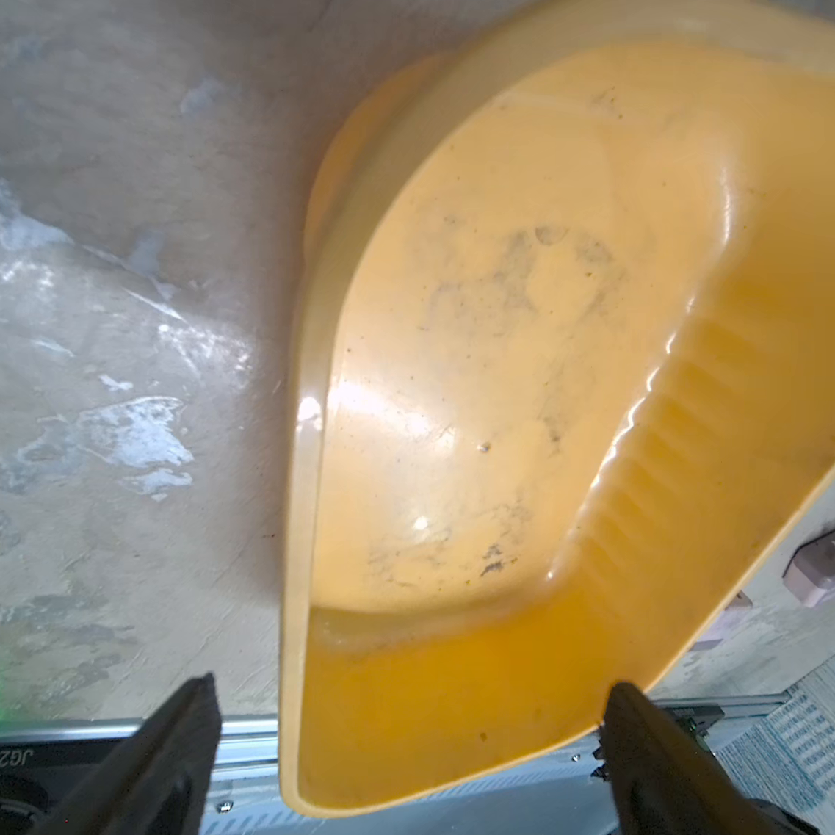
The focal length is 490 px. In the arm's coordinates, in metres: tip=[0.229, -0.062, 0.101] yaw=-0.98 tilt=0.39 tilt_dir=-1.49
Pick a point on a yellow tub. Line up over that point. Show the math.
Yellow tub: at (661, 222)
Going straight down, the gripper lands at: (332, 434)
Offset right in the image ≈ 0.107 m
Offset up in the image ≈ 0.054 m
Image right, in the arm's axes = (cos(yaw), sin(yaw)) = (cos(-0.98), sin(-0.98)) = (0.557, -0.830)
Image up, in the arm's axes = (-sin(yaw), cos(yaw)) = (0.830, 0.557)
Move = offset right × image right + offset up × image up = 0.107 × (0.557, -0.830) + 0.054 × (0.830, 0.557) = (0.104, -0.059) m
Goal = tip + move = (0.229, -0.062) + (0.104, -0.059) = (0.333, -0.121) m
Length of the move = √(0.104² + (-0.059)²) = 0.120 m
Lined up to begin with (within 0.02 m)? 0.120 ≥ 0.02, so no
